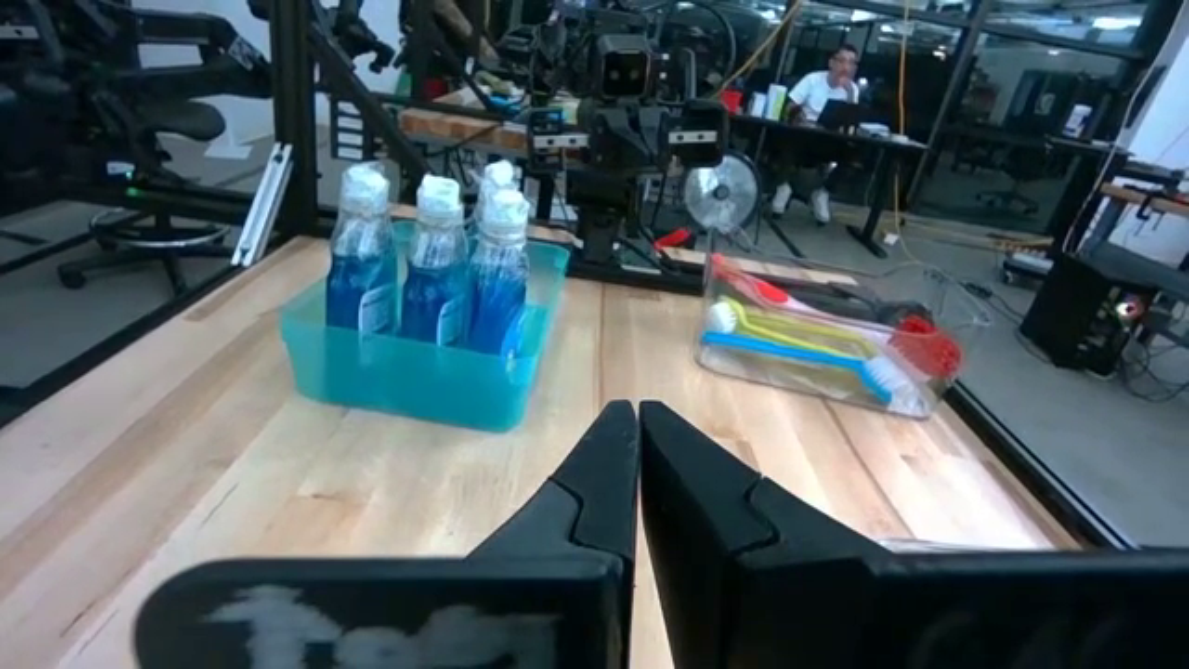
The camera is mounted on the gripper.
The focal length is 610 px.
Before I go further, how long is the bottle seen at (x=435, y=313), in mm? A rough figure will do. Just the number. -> 112
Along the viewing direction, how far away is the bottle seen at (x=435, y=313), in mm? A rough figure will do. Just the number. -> 414
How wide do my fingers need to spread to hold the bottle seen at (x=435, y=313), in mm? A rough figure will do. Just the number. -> 37
